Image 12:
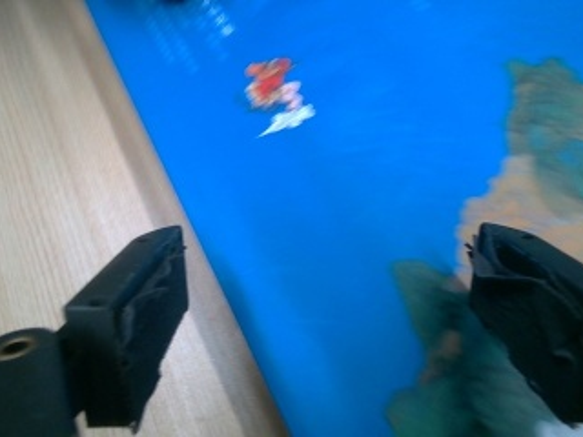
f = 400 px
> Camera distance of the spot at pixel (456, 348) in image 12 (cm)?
Roughly 10.3 centimetres.
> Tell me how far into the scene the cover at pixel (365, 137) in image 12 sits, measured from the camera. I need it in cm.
Roughly 12.8 centimetres.
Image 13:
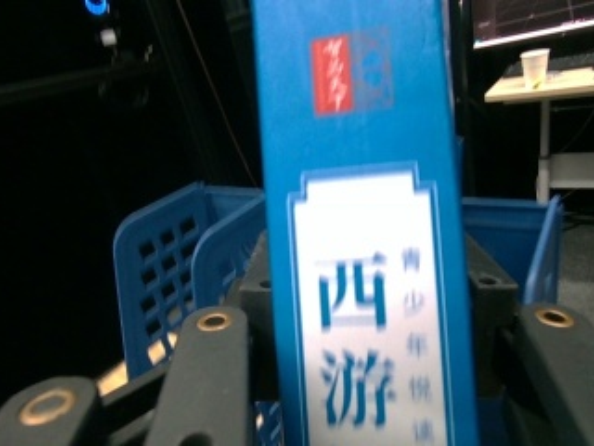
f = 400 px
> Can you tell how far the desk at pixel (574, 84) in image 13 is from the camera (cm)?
Roughly 113.0 centimetres.
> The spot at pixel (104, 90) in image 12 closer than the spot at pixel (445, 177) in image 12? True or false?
False.
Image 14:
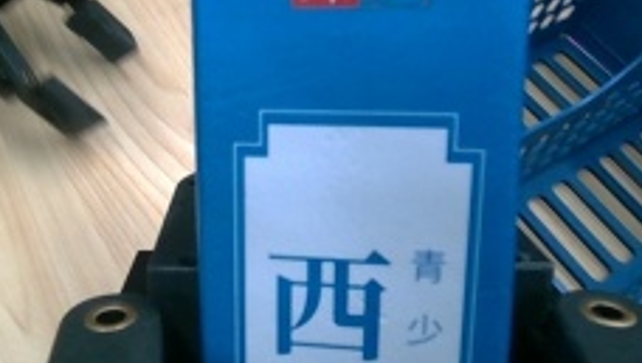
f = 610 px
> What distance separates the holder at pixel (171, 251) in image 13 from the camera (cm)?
Roughly 31.4 centimetres.
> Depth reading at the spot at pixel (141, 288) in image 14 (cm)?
Roughly 8.2 centimetres.
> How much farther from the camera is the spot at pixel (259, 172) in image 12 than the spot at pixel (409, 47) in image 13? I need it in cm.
6.2 centimetres.
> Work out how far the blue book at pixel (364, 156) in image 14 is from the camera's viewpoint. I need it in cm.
Roughly 6.6 centimetres.
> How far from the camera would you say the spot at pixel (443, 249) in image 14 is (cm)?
Roughly 6.7 centimetres.
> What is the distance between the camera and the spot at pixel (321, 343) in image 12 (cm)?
Roughly 10.9 centimetres.
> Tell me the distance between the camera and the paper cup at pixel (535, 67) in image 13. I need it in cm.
Roughly 117.7 centimetres.
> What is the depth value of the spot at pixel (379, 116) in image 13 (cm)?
Roughly 6.8 centimetres.
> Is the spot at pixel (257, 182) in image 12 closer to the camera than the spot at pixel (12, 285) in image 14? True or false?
True.
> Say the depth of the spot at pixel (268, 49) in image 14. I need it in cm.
Roughly 6.4 centimetres.
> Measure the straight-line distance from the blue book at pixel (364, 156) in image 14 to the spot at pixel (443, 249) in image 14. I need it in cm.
Roughly 1.3 centimetres.
